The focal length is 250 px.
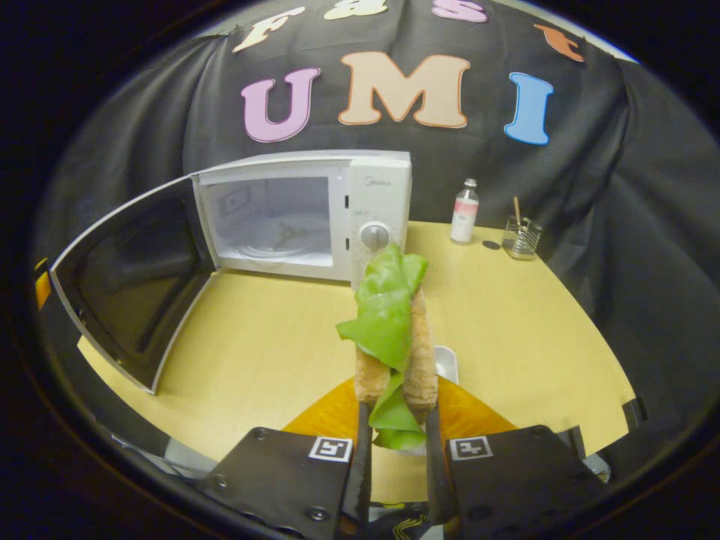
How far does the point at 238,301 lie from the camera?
16.12 inches

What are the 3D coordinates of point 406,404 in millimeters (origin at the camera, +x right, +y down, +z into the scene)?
(19, 71, 94)

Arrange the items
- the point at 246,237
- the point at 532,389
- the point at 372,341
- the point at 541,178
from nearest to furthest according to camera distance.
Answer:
the point at 372,341
the point at 532,389
the point at 246,237
the point at 541,178

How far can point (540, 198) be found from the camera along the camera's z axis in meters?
0.608

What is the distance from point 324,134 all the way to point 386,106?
0.667ft

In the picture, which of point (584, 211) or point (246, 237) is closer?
point (246, 237)

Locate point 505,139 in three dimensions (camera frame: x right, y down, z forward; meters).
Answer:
(0.411, -0.450, 0.517)

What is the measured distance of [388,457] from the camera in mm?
181

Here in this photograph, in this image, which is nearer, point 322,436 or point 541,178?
point 322,436

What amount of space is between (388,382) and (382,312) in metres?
0.039

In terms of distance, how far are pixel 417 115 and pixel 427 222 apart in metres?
0.390

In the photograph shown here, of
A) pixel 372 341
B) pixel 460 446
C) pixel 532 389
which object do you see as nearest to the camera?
pixel 460 446

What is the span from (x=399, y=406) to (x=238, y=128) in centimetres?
90.2

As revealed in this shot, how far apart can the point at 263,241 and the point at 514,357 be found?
0.525 m

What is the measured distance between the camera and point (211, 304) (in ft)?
1.303

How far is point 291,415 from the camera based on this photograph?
0.227 m

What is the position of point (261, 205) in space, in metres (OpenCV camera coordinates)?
(-0.216, -0.156, 0.471)

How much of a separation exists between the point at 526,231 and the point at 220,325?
735mm

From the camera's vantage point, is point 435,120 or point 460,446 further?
point 435,120

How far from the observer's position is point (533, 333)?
1.066 ft

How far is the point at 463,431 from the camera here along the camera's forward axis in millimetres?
69

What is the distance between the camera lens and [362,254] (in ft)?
1.240

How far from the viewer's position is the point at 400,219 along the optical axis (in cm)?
33.5
